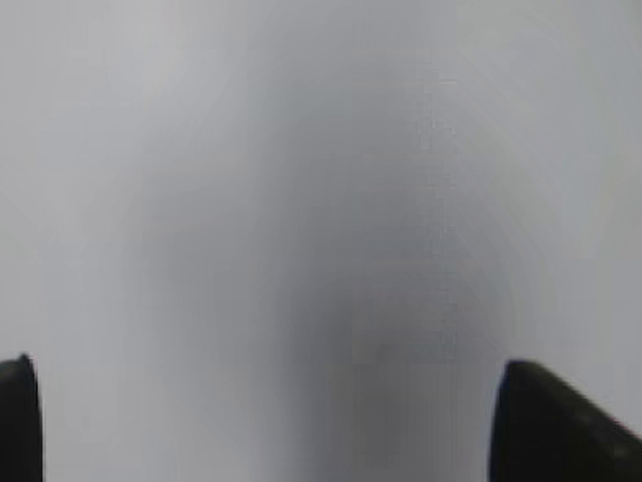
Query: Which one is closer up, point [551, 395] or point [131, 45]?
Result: Point [551, 395].
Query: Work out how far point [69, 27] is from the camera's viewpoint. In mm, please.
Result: Roughly 279 mm.
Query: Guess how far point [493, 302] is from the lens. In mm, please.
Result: Roughly 313 mm.
